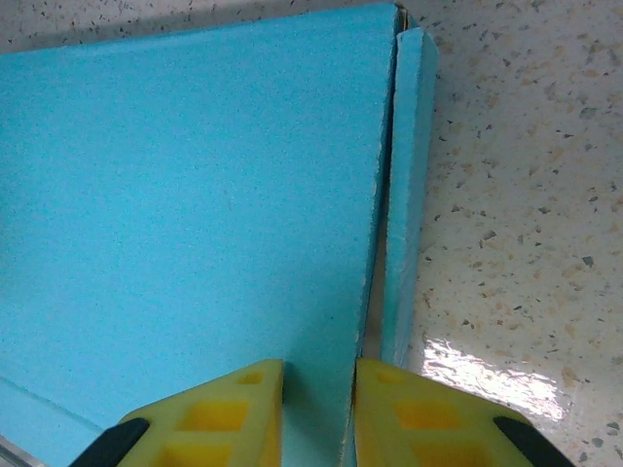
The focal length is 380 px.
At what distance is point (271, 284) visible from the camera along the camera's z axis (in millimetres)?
97

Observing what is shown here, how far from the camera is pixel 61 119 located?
0.450 ft

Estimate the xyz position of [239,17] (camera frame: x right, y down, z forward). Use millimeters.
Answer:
(-27, -82, 140)

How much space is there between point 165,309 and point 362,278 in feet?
0.209

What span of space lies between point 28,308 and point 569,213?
0.191 metres

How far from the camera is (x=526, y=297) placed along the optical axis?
0.368 ft

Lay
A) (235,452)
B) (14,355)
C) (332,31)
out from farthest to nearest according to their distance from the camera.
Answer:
(14,355), (332,31), (235,452)

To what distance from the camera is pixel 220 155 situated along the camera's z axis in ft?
0.342

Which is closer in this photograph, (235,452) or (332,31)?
(235,452)

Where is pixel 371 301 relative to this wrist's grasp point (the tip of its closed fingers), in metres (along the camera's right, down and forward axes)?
(0.013, -0.018, 0.004)

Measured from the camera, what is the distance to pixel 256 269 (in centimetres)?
9.9

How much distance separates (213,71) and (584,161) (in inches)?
4.10

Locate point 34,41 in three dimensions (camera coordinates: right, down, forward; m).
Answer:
(-0.141, -0.100, 0.192)

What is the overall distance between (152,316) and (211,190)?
45 mm

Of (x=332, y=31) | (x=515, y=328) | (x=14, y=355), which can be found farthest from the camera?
(x=14, y=355)

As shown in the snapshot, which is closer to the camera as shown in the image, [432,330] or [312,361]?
[312,361]

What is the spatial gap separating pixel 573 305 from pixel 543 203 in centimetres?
3.0

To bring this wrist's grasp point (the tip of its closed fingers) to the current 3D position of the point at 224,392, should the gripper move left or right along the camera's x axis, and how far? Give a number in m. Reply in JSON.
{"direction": "left", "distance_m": 0.018}

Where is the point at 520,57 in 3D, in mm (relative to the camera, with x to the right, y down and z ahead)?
(58, -50, 105)

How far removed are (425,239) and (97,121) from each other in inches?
4.58

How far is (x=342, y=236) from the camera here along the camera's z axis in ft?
0.290

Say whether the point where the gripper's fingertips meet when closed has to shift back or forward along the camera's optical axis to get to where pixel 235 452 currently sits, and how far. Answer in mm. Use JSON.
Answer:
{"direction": "back", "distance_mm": 38}

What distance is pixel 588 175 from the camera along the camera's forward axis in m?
0.102

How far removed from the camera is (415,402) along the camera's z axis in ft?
0.230

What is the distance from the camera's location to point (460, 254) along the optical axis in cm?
11.8

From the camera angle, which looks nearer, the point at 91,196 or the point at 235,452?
the point at 235,452

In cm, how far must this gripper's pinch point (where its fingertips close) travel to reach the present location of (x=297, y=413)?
1.1
